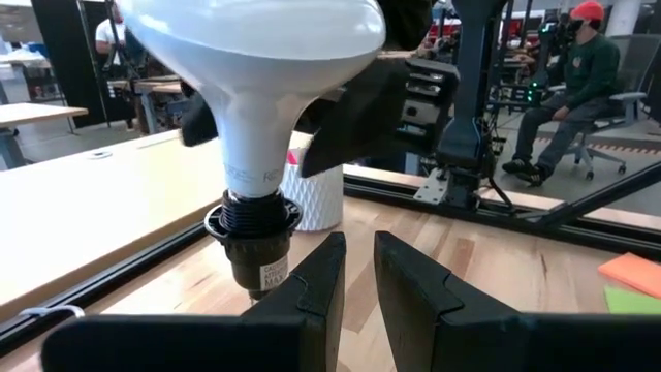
What is the depth value of point 132,106? (Unit: m) Round it.
=> about 3.23m
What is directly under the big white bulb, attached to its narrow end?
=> A black socket
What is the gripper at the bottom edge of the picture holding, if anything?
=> It isn't holding anything; there is just a gap between its black jaws.
Work out how far the socket at 253,229 is from the camera's viewpoint. (Unit: m) Round it.
=> about 0.19m
What's the distance from my viewpoint to point 124,60? (Unit: m) Round it.
=> about 3.22m
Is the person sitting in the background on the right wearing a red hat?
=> Yes, the seated person has a red hat on.
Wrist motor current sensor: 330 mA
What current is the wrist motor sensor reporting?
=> 330 mA
